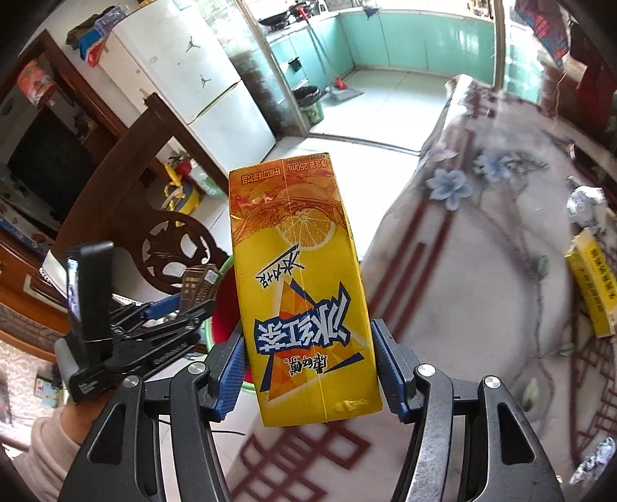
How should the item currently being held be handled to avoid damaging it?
It should be held gently by its sides so that it is not crushed.

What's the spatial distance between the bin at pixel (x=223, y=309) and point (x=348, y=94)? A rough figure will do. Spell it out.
Two hundred five centimetres

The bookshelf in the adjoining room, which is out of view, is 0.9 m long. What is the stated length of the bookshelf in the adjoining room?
0.9 m

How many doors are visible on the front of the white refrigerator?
Two doors.

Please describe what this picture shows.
A black gripper holds a yellow and orange drink carton upside down beside a table with a patterned cover, with a refrigerator and a tiled kitchen area in the background.

